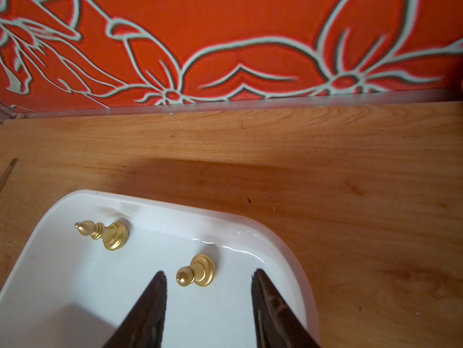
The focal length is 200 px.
> Measure the sideways offset of the gold bishop seen at (103, 233) from the jaws. Give it in m. Roughly is fine.
left 0.11 m
> If the gripper moves 0.12 m in the direction it points, is it still short of the gold bishop seen at (103, 233), or not?
no
> so is the gold pawn seen at (196, 274) left of the tool tip or what
yes
> Advance the TCP 0.029 m along its approach direction: would it remain short of the gold pawn seen at (196, 274)?
yes
